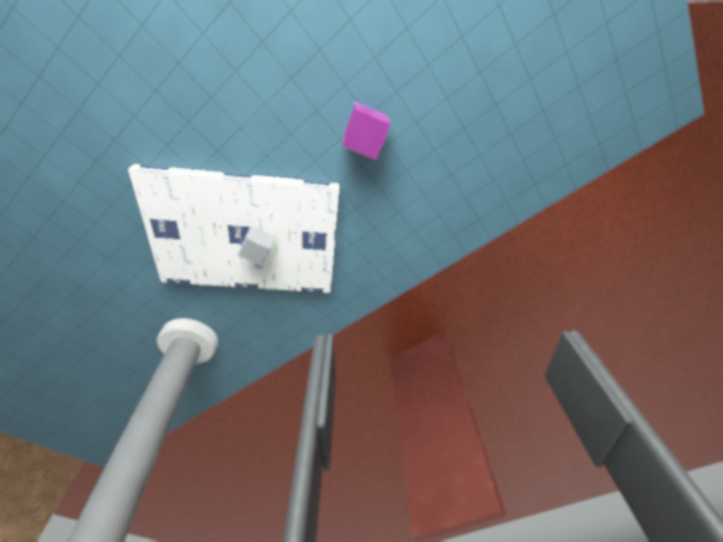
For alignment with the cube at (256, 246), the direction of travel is left.
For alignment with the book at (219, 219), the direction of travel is left.
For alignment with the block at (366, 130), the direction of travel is left.
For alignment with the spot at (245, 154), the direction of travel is left.
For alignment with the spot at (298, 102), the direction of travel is left.
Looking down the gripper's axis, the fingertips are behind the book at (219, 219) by 32 cm.
